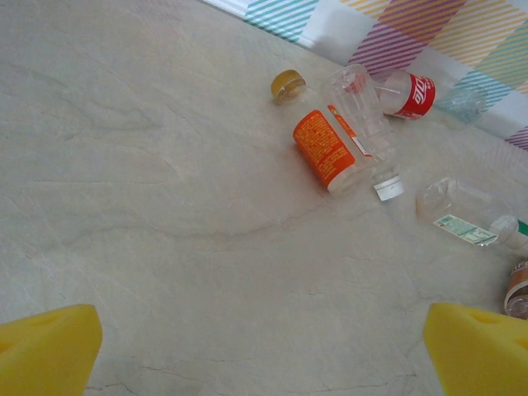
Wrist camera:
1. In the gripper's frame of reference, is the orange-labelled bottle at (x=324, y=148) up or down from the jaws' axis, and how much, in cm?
The gripper's vertical error to the orange-labelled bottle at (x=324, y=148), expressed in its own frame, is 2.9 centimetres down.
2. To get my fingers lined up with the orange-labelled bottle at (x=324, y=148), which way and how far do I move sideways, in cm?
Roughly 6.8 centimetres to the right.
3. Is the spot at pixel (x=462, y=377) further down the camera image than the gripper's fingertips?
Yes.
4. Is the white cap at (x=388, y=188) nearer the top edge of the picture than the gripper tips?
Yes.
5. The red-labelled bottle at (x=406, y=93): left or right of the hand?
I'm going with right.
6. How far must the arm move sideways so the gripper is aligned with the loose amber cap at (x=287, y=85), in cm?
3.3 centimetres to the right to line up with the loose amber cap at (x=287, y=85).
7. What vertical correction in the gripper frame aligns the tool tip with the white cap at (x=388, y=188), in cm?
The up/down offset of the white cap at (x=388, y=188) from the tool axis, in gripper coordinates, is 8.3 centimetres down.
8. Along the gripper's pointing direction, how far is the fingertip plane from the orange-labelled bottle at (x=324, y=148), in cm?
Estimated 25.8 centimetres.
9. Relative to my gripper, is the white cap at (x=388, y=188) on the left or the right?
It's right for the white cap at (x=388, y=188).
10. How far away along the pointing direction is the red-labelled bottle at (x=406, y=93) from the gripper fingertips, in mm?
About 394 millimetres, forward only.
